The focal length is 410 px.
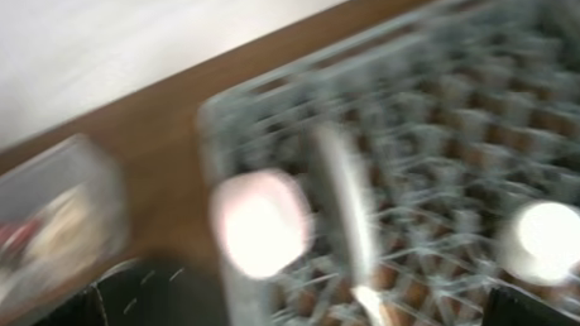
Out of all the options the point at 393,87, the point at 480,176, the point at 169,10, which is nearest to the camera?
the point at 480,176

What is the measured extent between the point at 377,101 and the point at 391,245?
0.685 ft

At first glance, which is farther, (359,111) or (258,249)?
(359,111)

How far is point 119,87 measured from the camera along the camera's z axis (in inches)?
30.95

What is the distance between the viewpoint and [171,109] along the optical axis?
29.51 inches

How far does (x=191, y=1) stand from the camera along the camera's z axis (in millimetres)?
652

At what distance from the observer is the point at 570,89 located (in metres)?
0.51

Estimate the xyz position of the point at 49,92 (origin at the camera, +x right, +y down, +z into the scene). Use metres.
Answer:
(-0.446, -0.130, 0.760)

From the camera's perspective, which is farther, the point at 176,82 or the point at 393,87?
the point at 176,82

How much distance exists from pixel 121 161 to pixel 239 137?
247 millimetres

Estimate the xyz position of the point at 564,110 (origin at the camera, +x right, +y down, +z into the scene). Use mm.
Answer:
(342, -65, 503)

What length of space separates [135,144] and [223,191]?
386 millimetres

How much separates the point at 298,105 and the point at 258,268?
0.30 meters

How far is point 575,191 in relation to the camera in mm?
464

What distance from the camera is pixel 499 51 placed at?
560 mm

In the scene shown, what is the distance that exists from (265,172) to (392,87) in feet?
0.85

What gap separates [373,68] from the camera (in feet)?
1.94

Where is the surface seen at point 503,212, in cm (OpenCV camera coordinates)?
(25.3, 5.9, 48.1)

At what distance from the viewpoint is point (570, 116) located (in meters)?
0.50

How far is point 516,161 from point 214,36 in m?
0.52

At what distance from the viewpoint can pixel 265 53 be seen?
723 mm

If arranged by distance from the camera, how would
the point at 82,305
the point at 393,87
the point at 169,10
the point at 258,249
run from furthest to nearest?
the point at 169,10
the point at 393,87
the point at 258,249
the point at 82,305

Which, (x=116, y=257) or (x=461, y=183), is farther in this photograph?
(x=116, y=257)
